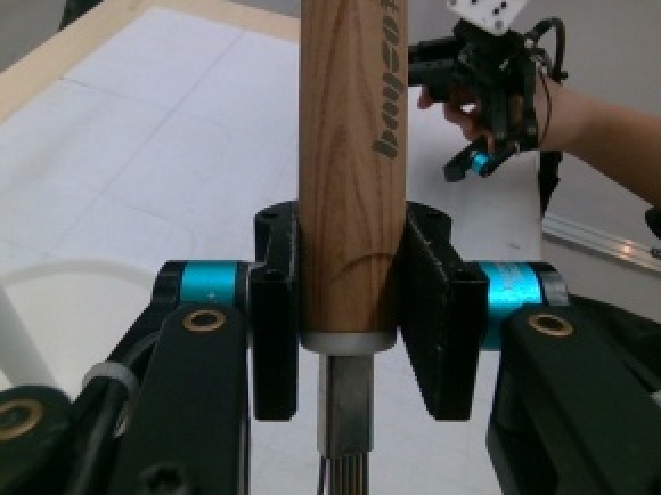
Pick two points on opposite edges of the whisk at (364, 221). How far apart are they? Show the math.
True size ≈ 2.0 cm
Edge pixels: (299, 221), (404, 221)
Apparent size = 404 - 299 = 105 px
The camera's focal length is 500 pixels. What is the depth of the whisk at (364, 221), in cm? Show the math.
Depth = focal length * true size / apparent size = 500 * 2.0 / 105 = 9.5 cm
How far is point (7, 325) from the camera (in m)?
0.227
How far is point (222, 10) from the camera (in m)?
0.694
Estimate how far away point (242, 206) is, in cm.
43.7
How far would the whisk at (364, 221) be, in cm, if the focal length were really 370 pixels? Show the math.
Depth = focal length * true size / apparent size = 370 * 2.0 / 105 = 7.0 cm
